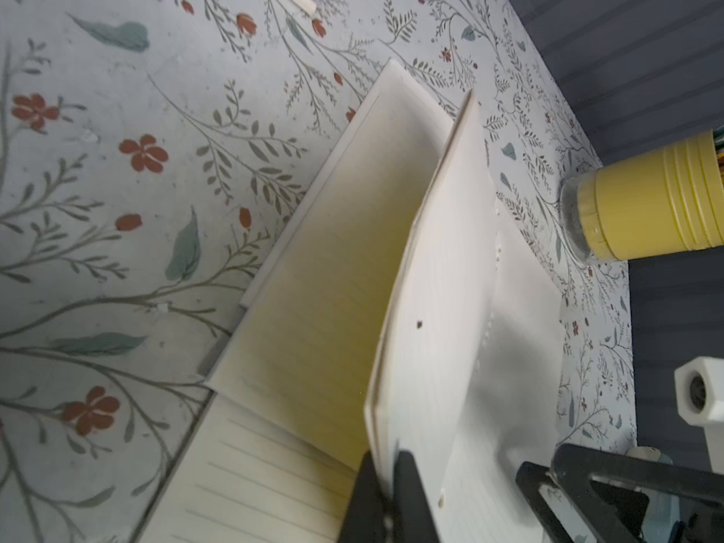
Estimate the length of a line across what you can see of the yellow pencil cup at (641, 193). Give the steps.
Actual size ≈ 10.5 cm
Endpoints: (632, 157), (657, 254)
Size in pixels = √((657 - 632)² + (254 - 157)²) = 100 px
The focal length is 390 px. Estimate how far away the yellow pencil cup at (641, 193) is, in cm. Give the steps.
Distance = focal length · actual size / size in pixels = 390 · 10.5 / 100 = 41.0 cm
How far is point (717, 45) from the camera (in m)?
0.512
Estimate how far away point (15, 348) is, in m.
0.127
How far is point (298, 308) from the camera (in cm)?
20.1
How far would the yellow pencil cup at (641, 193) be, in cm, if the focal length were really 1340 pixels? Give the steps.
Distance = focal length · actual size / size in pixels = 1340 · 10.5 / 100 = 140.7 cm
